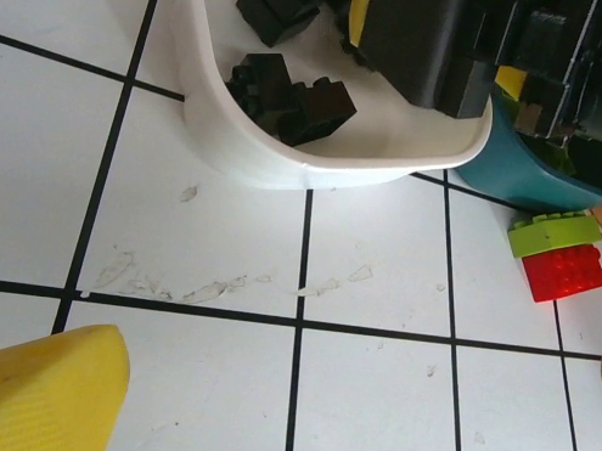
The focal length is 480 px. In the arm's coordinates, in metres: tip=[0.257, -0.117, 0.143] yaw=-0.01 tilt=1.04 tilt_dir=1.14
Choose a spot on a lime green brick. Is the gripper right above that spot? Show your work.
Lime green brick: at (544, 234)
Where the gripper would land: (174, 375)
Error right in the picture ≈ 0.213 m
Error up in the picture ≈ 0.091 m
Picture right, in the arm's axes = (cos(yaw), sin(yaw)) = (cos(-0.01), sin(-0.01)) = (1.000, -0.010)
Picture up, in the arm's axes = (-sin(yaw), cos(yaw)) = (0.010, 1.000)
Move = error right × picture right + error up × picture up = 0.213 × (1.000, -0.010) + 0.091 × (0.010, 1.000) = (0.214, 0.089) m
Target = tip + move = (0.257, -0.117) + (0.214, 0.089) = (0.471, -0.028) m
Length of the move = √(0.214² + 0.089²) = 0.232 m
Lined up (within 0.02 m)? 0.232 ≥ 0.02, so no
